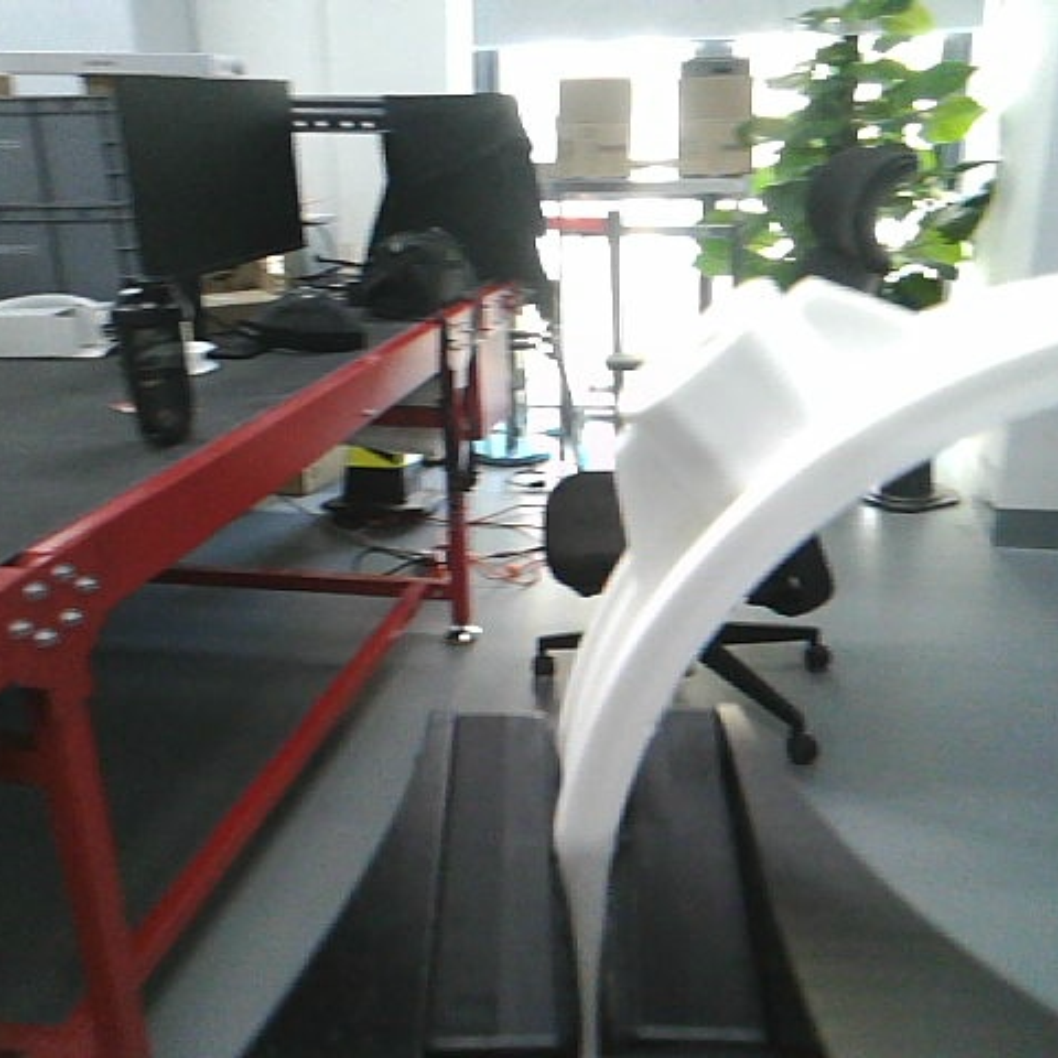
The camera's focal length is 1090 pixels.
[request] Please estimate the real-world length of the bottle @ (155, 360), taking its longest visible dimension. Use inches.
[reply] 8.6 inches
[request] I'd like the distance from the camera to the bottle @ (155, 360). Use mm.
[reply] 1397 millimeters
